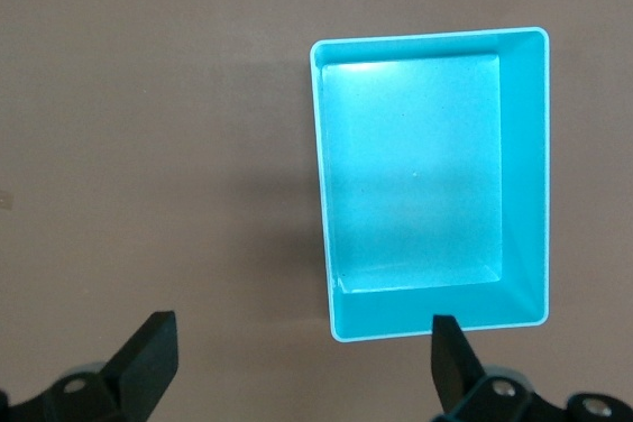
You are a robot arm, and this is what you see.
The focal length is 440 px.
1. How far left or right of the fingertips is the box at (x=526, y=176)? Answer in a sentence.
To line the gripper up with the box, it needs to move 0.230 m right.
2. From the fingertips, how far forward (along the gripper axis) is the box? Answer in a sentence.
The fingertips would draw even with the box after a forward move of 0.332 m.
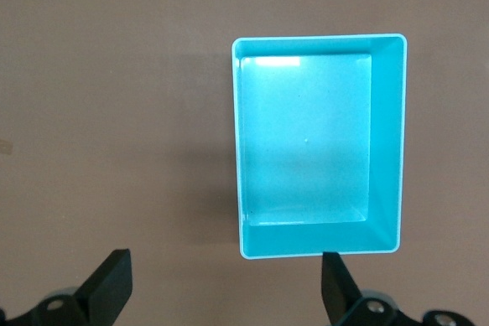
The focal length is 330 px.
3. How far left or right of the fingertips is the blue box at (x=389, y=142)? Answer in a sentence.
To line the gripper up with the blue box, it needs to move 0.228 m right.
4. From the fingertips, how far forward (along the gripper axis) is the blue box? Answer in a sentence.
The fingertips would draw even with the blue box after a forward move of 0.339 m.
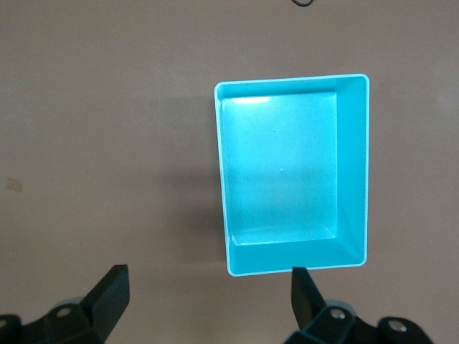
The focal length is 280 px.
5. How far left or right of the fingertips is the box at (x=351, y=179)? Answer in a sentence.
To line the gripper up with the box, it needs to move 0.232 m right.
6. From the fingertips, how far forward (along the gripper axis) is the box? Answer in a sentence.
The fingertips would draw even with the box after a forward move of 0.338 m.
